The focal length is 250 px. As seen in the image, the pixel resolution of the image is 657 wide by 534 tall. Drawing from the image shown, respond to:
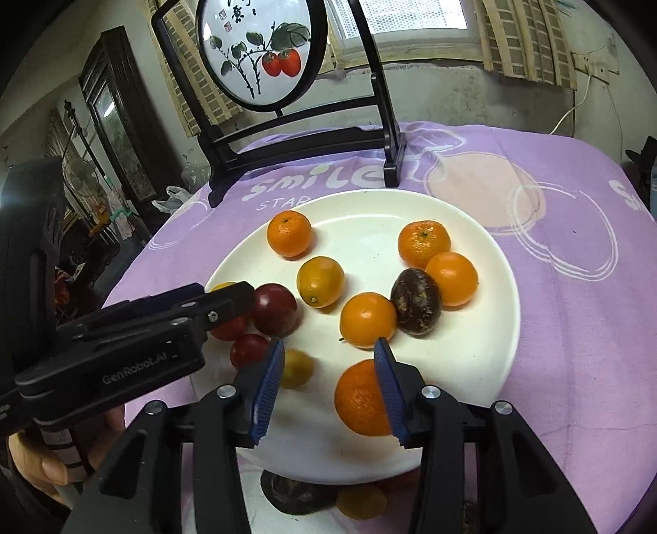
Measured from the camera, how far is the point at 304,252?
0.835 feet

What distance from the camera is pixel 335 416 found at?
0.14 m

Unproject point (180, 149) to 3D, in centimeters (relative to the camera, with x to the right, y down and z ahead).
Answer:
(-92.0, -80.8, 121.2)

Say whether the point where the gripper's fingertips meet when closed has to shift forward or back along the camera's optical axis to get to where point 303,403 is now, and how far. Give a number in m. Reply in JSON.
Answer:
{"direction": "forward", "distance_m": 0.026}

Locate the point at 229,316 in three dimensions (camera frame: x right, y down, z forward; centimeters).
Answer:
(-5.5, 2.0, 13.0)

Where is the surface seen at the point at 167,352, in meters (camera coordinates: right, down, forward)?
(-0.059, 0.026, 0.075)

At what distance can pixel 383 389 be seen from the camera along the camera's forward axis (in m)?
0.10

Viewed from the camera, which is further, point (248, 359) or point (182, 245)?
point (182, 245)

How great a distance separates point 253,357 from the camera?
0.538 ft

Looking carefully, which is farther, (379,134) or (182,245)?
(182,245)

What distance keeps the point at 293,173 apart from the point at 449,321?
0.35 meters

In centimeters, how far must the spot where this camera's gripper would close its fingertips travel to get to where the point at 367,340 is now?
3.1

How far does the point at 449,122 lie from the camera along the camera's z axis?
0.74 m

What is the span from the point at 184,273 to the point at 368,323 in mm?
277

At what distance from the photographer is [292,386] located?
0.525 ft

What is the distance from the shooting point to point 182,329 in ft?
0.26

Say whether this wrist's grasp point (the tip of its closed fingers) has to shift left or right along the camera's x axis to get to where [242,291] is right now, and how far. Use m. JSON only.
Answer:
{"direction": "left", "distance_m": 0.052}

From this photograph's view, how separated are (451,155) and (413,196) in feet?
0.50

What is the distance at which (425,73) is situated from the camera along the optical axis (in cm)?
61.7

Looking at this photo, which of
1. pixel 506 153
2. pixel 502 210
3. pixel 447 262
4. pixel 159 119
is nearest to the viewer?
pixel 447 262

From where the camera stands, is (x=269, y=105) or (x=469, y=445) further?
(x=269, y=105)

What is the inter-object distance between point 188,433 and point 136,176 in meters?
1.80

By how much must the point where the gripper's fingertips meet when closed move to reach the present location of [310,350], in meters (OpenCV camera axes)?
(-0.016, 0.015, 0.053)

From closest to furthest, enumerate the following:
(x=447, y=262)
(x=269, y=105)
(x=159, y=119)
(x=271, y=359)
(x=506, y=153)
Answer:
(x=271, y=359), (x=447, y=262), (x=506, y=153), (x=269, y=105), (x=159, y=119)

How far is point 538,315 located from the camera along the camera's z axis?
5.57 inches

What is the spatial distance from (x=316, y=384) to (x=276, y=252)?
0.14 metres

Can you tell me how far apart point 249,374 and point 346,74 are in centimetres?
102.0
